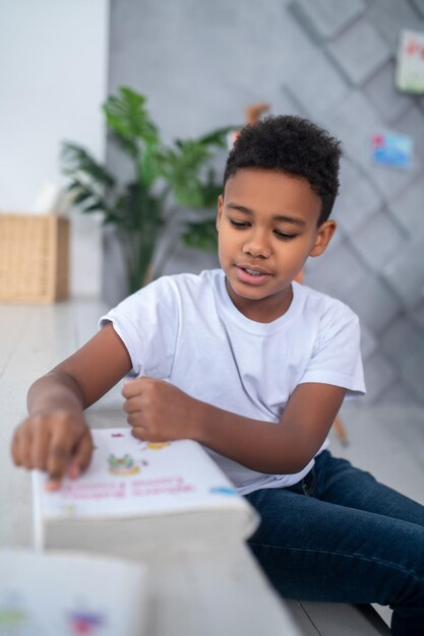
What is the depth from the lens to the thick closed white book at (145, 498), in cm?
43.4
